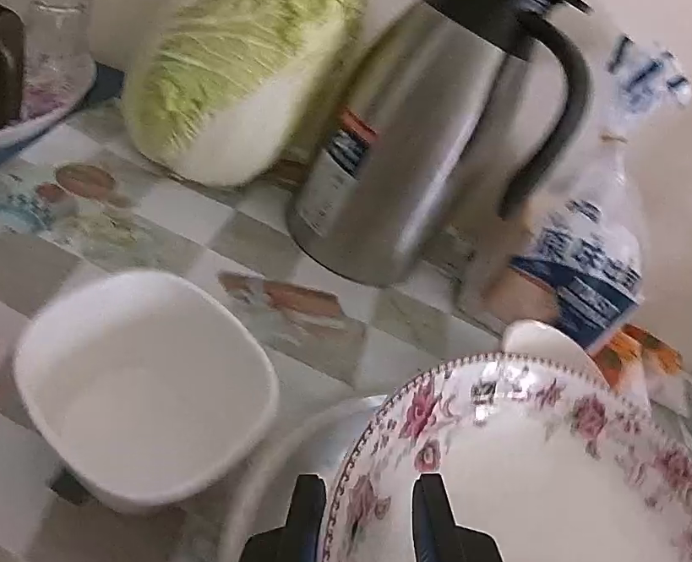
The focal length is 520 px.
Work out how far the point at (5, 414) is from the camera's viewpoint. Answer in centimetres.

22.1 centimetres

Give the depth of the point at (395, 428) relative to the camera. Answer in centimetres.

13.1 centimetres

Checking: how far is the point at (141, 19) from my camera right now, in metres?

0.477 metres

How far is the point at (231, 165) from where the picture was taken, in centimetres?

38.8 centimetres

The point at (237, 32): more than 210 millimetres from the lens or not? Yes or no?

yes

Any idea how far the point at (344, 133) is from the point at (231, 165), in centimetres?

9.0 centimetres

